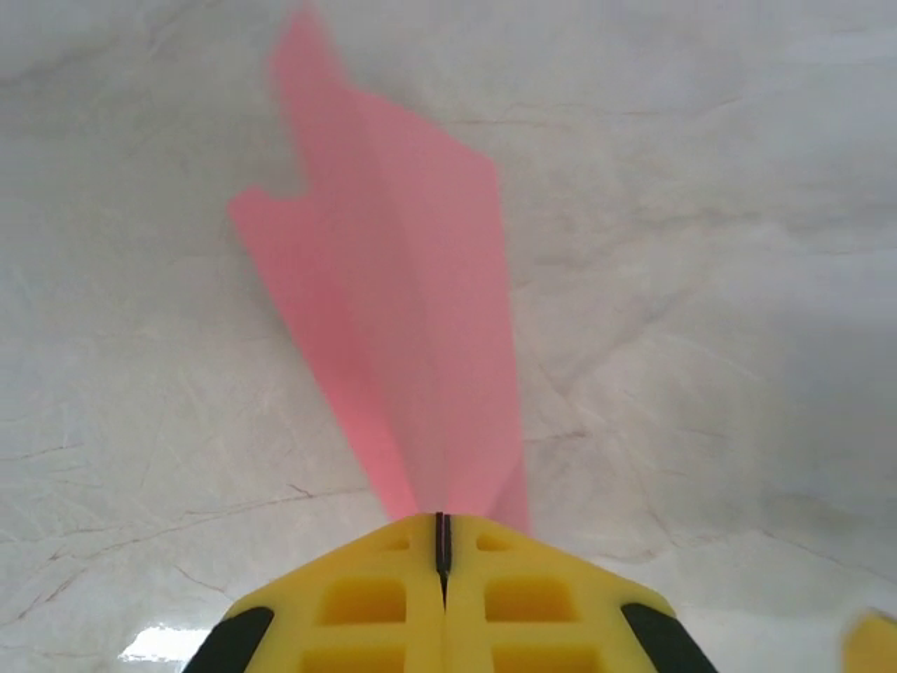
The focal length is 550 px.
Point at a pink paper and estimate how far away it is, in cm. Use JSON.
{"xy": [381, 267], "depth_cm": 18.3}
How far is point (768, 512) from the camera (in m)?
0.213
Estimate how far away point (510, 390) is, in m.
0.192
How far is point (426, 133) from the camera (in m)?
0.186
